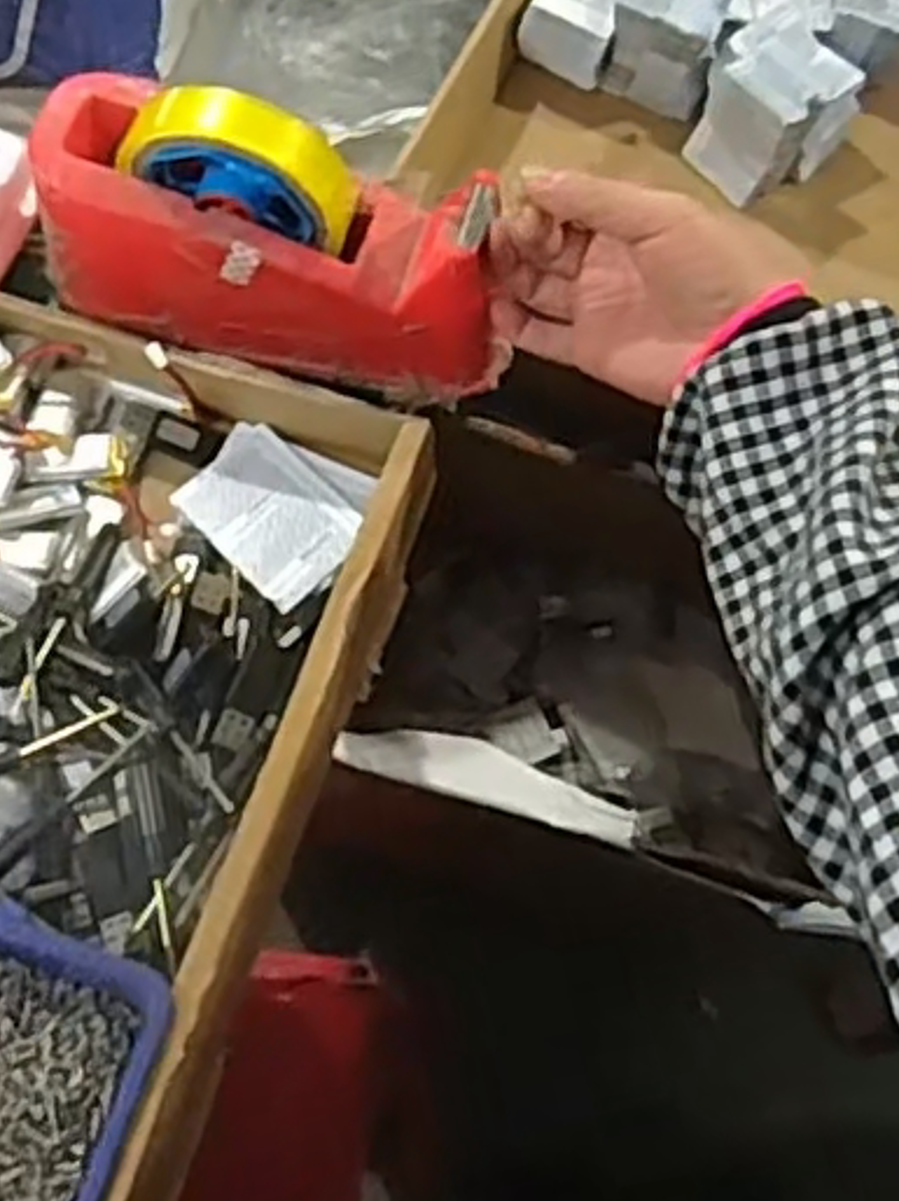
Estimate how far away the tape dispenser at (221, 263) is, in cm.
56.1
